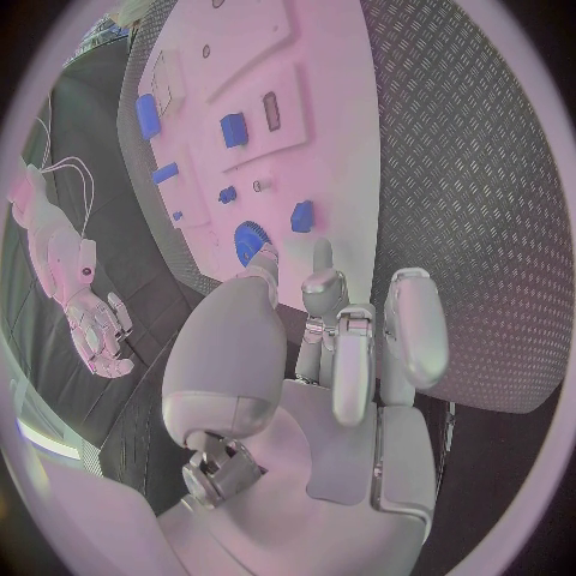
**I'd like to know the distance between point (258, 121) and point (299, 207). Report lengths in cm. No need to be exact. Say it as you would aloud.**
seven centimetres

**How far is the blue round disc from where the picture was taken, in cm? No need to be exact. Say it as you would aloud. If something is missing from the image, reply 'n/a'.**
eighteen centimetres

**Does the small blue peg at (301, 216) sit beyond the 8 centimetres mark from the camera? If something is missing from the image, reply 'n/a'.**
yes

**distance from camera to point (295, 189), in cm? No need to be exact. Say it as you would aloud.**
fourteen centimetres

